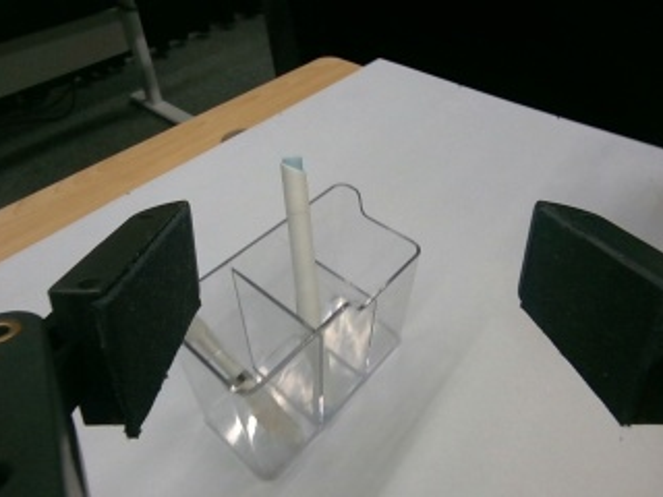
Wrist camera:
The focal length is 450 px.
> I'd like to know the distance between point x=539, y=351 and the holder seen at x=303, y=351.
191 mm
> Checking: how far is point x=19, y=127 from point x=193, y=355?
2107 mm
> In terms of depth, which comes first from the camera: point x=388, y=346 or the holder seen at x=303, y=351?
the holder seen at x=303, y=351
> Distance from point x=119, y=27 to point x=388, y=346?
1841 mm
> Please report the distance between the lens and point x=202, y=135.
529 mm
